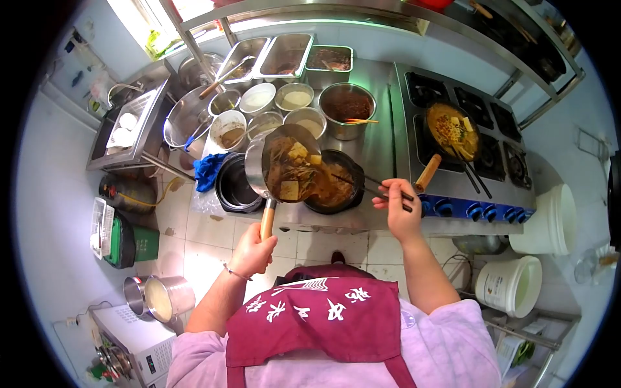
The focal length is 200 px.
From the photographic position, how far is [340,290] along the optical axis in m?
0.263

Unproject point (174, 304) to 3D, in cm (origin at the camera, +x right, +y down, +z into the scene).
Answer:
(-114.7, 80.0, 108.5)

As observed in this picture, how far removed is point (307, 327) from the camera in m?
0.198

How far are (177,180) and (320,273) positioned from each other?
187.9cm

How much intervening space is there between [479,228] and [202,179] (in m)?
1.146

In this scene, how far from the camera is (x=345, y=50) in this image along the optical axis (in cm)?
66.9

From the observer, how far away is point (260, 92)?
2.200 feet

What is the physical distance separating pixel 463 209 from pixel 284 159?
0.589 m

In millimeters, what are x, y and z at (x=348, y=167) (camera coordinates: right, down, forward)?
(79, -102, 576)

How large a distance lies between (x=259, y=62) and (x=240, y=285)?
762 millimetres

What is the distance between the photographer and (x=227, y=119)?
2.069 ft

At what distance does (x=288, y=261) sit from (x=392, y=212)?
3.996ft

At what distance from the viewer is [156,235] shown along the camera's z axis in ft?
4.999

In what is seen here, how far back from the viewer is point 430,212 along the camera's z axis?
559 millimetres

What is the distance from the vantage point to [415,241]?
0.321 meters

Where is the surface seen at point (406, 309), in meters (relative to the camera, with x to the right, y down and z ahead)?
(0.118, 0.149, 0.231)

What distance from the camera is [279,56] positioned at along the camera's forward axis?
0.674 meters
